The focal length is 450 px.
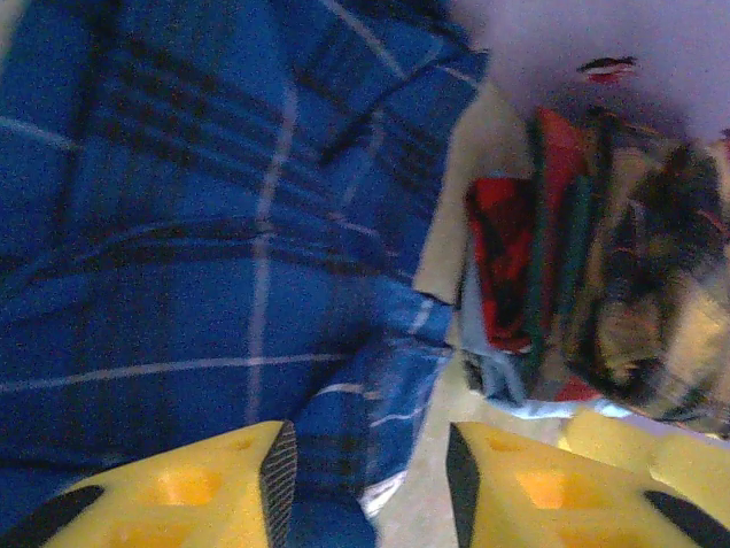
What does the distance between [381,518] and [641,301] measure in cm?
25.8

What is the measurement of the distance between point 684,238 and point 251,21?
0.932 ft

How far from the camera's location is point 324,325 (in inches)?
8.62

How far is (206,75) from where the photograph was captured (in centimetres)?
18.0

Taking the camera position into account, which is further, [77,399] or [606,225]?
[606,225]

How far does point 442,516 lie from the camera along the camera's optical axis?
0.446 metres

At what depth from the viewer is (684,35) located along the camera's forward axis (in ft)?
1.042

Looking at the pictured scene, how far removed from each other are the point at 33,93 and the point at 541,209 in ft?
0.984

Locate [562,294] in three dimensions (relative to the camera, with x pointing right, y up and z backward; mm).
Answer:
(137, -14, -312)

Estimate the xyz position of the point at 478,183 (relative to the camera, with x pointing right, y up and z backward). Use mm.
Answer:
(100, 80, -399)

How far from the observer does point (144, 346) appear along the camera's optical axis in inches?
6.57

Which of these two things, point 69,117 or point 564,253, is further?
point 564,253

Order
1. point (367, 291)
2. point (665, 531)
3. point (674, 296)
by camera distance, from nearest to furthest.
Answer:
1. point (665, 531)
2. point (367, 291)
3. point (674, 296)

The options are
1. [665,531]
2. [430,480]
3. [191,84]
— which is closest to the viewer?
[665,531]

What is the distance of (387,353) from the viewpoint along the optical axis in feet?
0.785

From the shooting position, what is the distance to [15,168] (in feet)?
0.509

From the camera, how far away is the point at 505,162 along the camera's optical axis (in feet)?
1.504

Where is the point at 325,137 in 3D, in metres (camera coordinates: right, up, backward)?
(-0.023, 0.078, -0.259)

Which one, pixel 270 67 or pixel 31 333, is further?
pixel 270 67

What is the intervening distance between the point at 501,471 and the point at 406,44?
0.273m

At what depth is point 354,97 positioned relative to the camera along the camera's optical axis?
0.888 ft

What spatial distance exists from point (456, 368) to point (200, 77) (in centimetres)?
34.0

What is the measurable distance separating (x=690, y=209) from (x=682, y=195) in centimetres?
1.1
